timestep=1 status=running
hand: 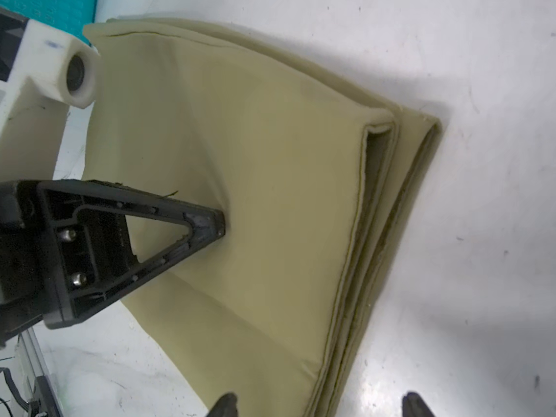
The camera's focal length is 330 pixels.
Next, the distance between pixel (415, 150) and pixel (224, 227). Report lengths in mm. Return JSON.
{"answer_mm": 112}
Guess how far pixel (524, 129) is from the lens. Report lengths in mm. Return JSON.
{"answer_mm": 99}
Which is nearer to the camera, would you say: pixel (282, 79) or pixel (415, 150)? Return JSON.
{"answer": "pixel (415, 150)"}
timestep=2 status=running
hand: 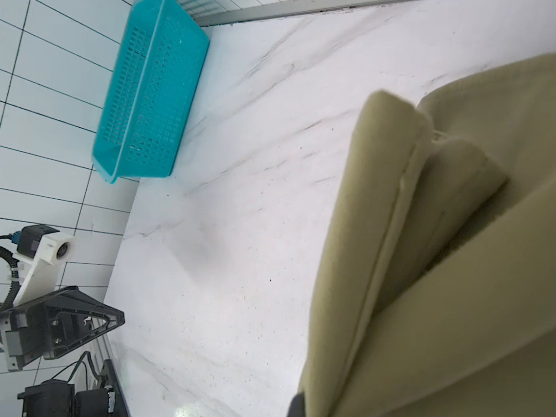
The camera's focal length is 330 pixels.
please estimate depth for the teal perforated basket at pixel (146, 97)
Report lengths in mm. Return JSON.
{"answer_mm": 629}
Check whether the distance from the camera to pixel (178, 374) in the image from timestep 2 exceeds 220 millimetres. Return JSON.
{"answer": true}
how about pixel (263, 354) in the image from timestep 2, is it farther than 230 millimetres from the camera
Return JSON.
{"answer": true}
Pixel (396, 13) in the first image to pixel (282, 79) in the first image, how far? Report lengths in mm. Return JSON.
{"answer_mm": 56}
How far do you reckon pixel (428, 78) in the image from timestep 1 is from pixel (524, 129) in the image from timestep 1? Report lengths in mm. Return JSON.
{"answer_mm": 41}
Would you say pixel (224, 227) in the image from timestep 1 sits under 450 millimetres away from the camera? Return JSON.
{"answer": true}
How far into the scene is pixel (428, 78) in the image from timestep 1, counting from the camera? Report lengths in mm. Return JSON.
{"answer_mm": 125}
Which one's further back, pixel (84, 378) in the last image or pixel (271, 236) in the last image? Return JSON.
{"answer": "pixel (84, 378) in the last image"}
